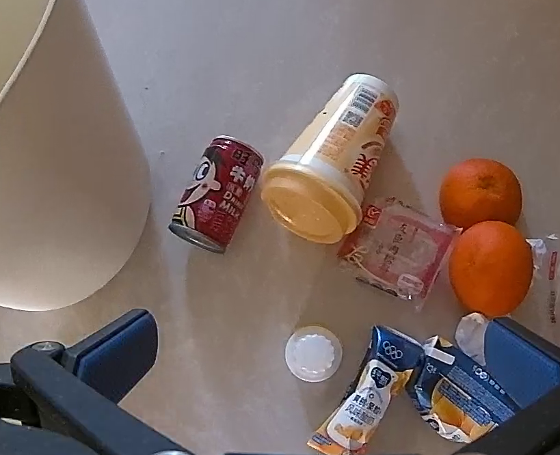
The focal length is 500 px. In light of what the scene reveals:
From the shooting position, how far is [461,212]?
17.25 inches

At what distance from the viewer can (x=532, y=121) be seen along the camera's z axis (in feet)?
1.56

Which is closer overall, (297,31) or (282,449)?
(282,449)

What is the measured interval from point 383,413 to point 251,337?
129 mm

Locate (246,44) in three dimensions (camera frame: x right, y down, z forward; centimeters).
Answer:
(-3.6, -18.8, 50.9)

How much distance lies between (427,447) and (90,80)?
1.244 ft

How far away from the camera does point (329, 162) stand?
0.40 m

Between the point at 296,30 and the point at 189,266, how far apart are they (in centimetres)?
26.5

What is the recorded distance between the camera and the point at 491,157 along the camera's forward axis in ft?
1.53

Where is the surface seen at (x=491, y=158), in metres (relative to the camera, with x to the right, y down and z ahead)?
(0.204, -0.066, 0.466)

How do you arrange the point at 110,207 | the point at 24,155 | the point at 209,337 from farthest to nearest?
1. the point at 209,337
2. the point at 110,207
3. the point at 24,155

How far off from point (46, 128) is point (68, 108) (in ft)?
0.07

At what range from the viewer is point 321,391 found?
1.375ft

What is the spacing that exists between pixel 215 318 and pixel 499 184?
27.8 cm

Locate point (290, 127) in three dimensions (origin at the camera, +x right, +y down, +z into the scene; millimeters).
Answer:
(10, -94, 481)

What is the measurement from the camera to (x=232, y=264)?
0.45 meters

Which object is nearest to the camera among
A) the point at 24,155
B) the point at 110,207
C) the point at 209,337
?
the point at 24,155

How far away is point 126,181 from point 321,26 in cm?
27.4

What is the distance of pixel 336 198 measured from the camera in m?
0.40

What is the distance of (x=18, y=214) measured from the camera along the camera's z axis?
24.4 cm

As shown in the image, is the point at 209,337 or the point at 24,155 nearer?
the point at 24,155

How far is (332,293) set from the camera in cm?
44.2

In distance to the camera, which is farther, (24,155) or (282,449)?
(282,449)
